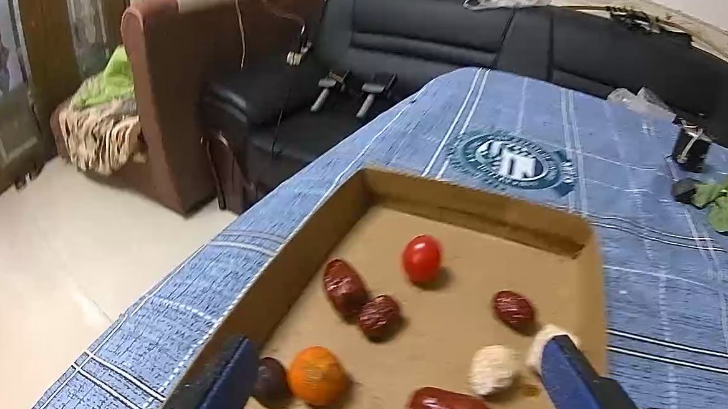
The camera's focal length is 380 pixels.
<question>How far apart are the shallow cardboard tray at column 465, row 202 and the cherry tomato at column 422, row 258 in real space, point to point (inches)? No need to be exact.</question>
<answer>3 in</answer>
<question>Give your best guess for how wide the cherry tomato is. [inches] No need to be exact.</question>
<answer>1 in</answer>
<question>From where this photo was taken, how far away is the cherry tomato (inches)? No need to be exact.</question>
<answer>10 in</answer>
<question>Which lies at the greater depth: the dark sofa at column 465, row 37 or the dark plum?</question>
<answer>the dark sofa</answer>
